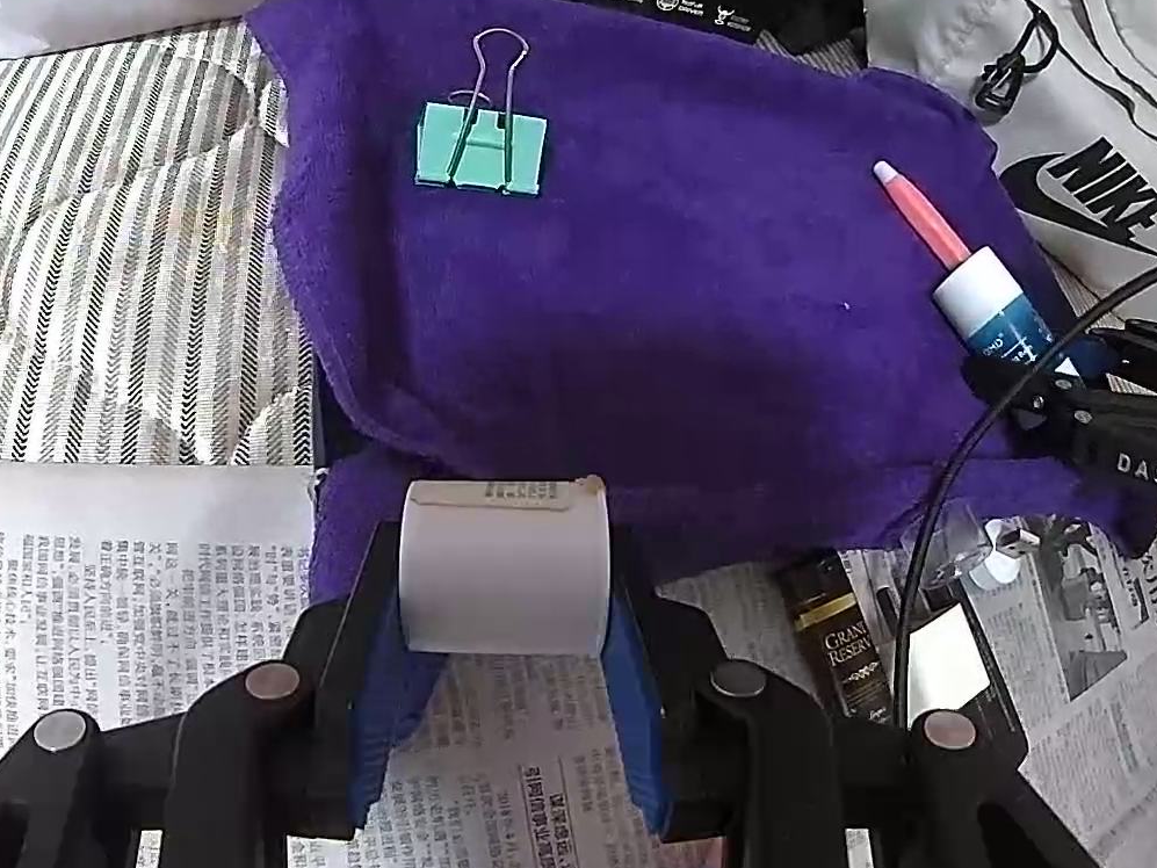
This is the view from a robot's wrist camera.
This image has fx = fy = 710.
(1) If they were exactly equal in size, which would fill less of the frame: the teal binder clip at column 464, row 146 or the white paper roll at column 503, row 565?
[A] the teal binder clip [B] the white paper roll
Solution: A
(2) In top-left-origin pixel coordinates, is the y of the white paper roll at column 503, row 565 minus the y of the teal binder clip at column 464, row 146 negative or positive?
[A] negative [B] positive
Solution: B
